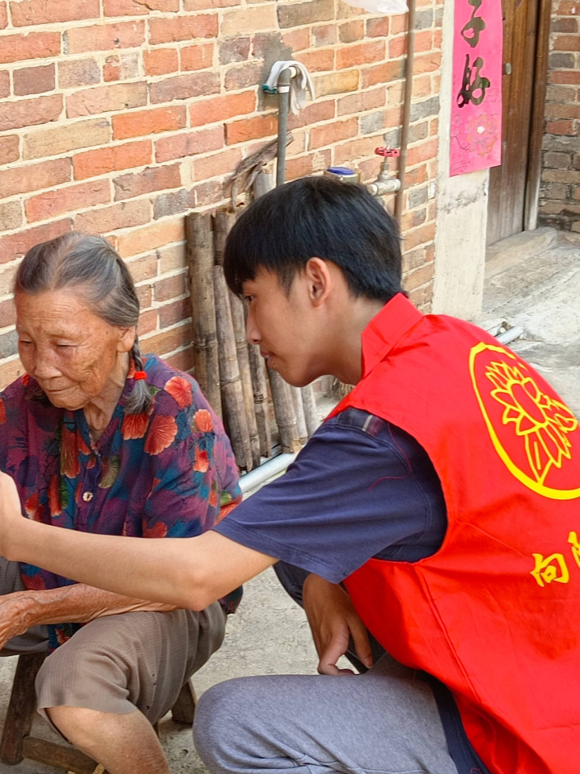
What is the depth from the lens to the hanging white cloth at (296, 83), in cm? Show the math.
Edge pixels: (272, 65), (314, 99)
True span across the line of sight ≈ 20.0 cm
Span in the image = √((314 - 272)² + (99 - 65)²) = 54 px
Focal length ≈ 1140 px
Distance from the camera = focal length × true span / span in the image = 1140 × 20.0 / 54 = 422.2 cm
